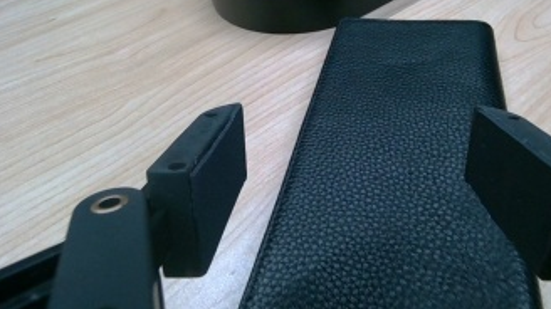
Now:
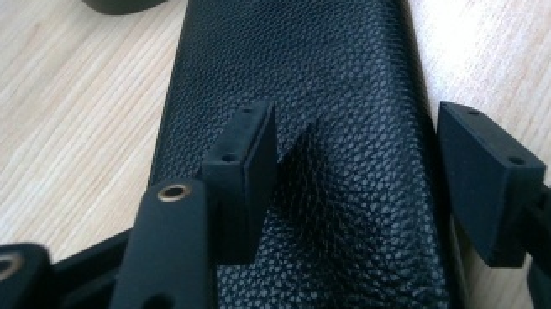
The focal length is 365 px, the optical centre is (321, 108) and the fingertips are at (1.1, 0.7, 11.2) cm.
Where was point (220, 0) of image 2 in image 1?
[359, 52]
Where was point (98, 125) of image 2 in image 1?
[218, 104]
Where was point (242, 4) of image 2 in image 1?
[378, 61]
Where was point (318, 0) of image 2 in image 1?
[438, 79]
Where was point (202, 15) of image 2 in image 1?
[342, 58]
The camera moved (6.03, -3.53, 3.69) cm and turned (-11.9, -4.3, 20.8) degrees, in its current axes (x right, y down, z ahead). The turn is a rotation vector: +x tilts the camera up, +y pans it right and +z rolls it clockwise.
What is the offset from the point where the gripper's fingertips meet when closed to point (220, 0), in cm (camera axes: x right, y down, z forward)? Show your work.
Same point in image 1: (359, 52)
Lens distortion: small
Corrected for the turn = (359, 52) rotated by (11.9, 4.3, -20.8) degrees = (351, -45)
Parallax in x = 351 - 220 = 131 px
Pixels from centre = 351 - 321 = 30 px
Depth = (focal length * move right - pixels from centre * move ahead) / parallax = (365 * 6.03 - 30 * 3.69) / 131 = (2200.95 - 110.7) / 131 = 2090.25 / 131 = 16.0 cm
Right of the camera = (x - centre x) * depth / focal length = (220 - 321) * 16.0 / 365 = -4.4 cm
Down from the camera = (y - centre y) * depth / focal length = (0 - 108) * 16.0 / 365 = -4.7 cm
Offset = (right, down, depth) - fingertips = (-4.4, -4.7, 16.0) - (1.1, 0.7, 11.2) = (-5.5, -5.4, 4.8) cm
Is that point where the fingertips would close? no
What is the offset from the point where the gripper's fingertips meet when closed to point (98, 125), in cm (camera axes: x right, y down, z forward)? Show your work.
Same point in image 1: (218, 104)
Lens distortion: small
Corrected for the turn = (218, 104) rotated by (11.9, 4.3, -20.8) degrees = (237, 62)
Parallax in x = 237 - 98 = 139 px
Pixels from centre = 237 - 321 = -84 px
Depth = (focal length * move right - pixels from centre * move ahead) / parallax = (365 * 6.03 - (-84) * 3.69) / 139 = (2200.95 - (-309.96)) / 139 = 2510.91 / 139 = 18.1 cm
Right of the camera = (x - centre x) * depth / focal length = (98 - 321) * 18.1 / 365 = -11.1 cm
Down from the camera = (y - centre y) * depth / focal length = (125 - 108) * 18.1 / 365 = 0.8 cm
Offset = (right, down, depth) - fingertips = (-11.1, 0.8, 18.1) - (1.1, 0.7, 11.2) = (-12.2, 0.1, 6.9) cm
Is that point where the fingertips would close? no
